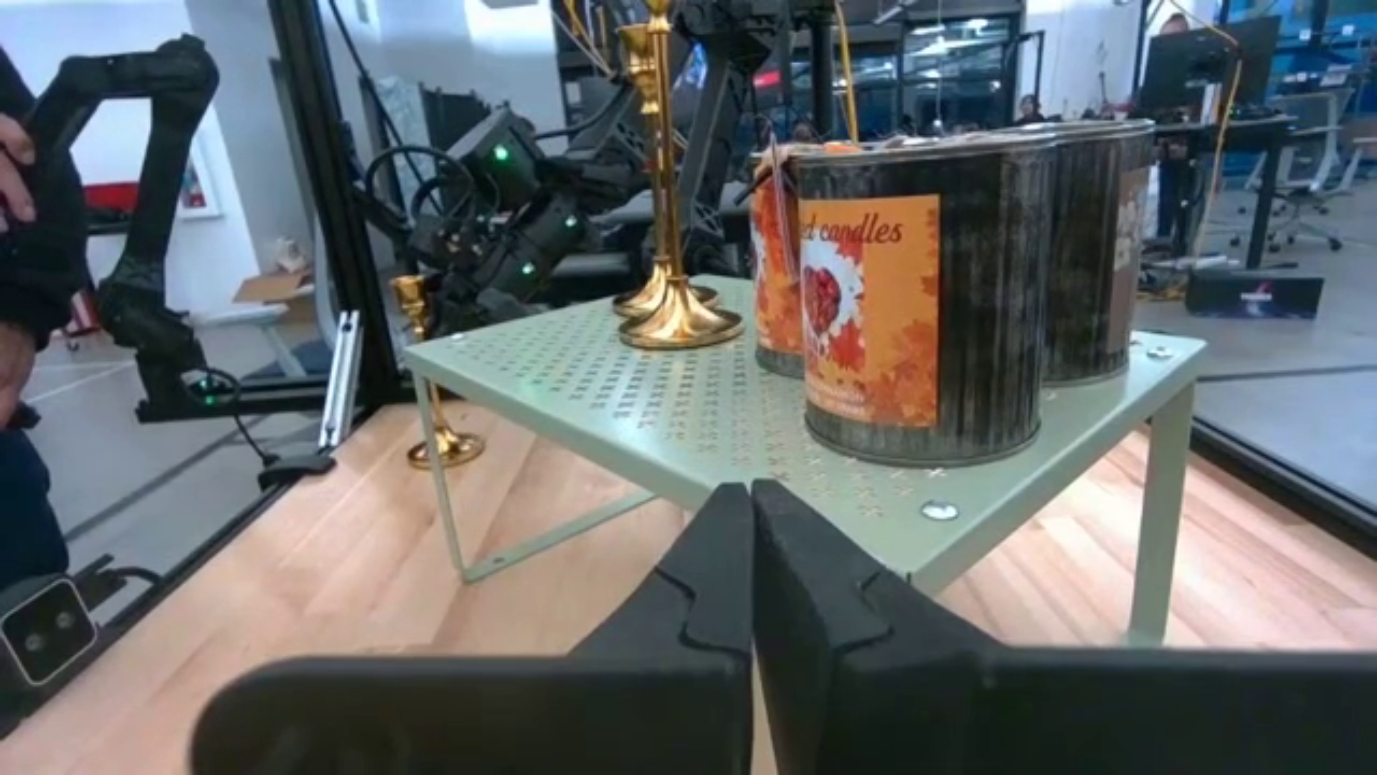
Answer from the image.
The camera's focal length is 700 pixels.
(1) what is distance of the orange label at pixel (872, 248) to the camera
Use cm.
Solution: 17.1 centimetres
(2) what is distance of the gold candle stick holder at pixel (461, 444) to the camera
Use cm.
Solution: 63.3 centimetres
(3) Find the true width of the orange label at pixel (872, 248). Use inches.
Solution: 1.4 inches
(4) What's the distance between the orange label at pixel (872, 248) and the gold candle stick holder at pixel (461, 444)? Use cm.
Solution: 53.2 centimetres
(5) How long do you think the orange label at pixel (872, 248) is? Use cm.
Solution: 5.8 centimetres
